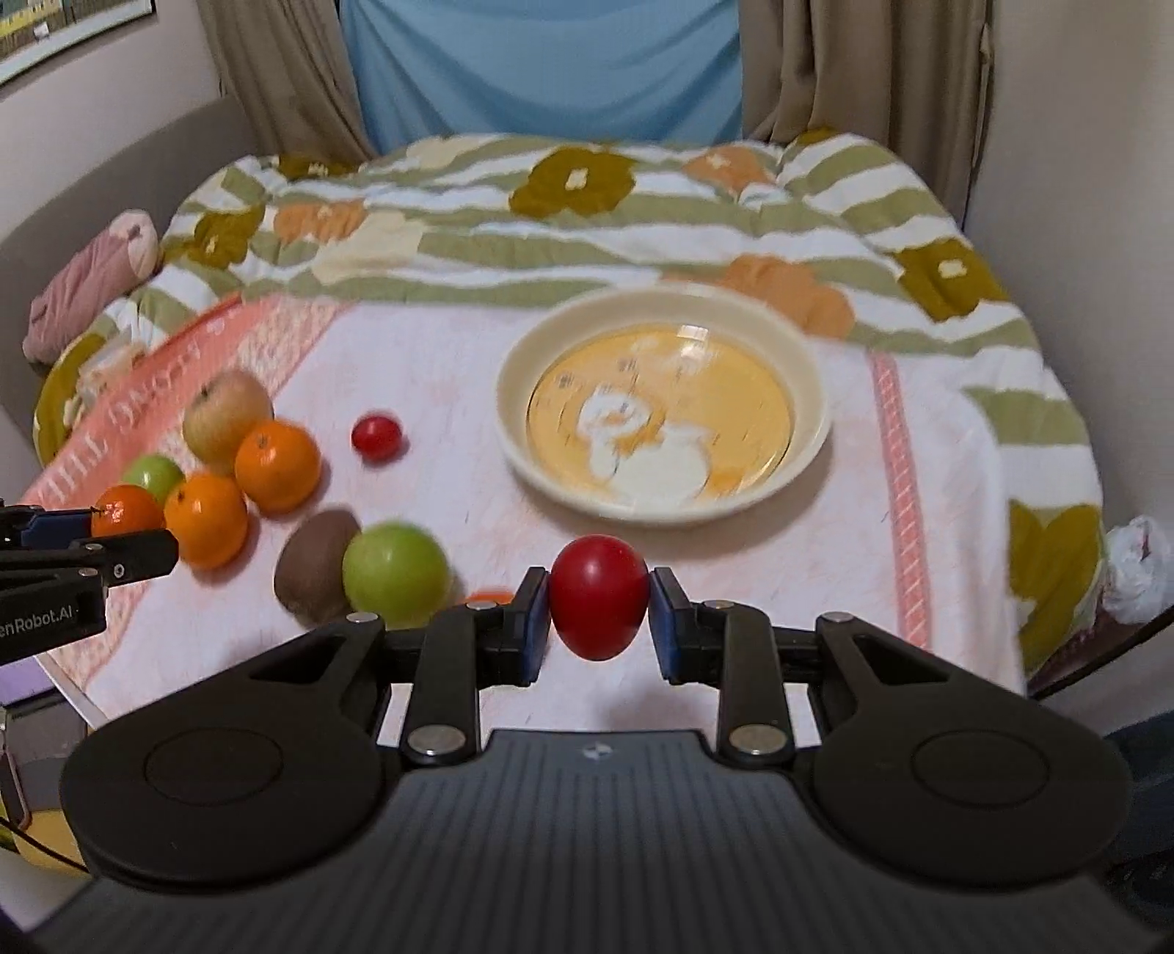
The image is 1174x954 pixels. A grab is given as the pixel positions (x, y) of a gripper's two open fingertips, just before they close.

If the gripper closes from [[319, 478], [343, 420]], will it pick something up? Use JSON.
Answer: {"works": false, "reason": "misses"}

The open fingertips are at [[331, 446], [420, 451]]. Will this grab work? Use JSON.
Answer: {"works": false, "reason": "blocked"}

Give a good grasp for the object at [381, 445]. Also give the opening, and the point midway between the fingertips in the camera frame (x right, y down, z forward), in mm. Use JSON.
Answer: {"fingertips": [[343, 446], [422, 440]], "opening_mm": 59, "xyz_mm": [-139, -8, 339]}

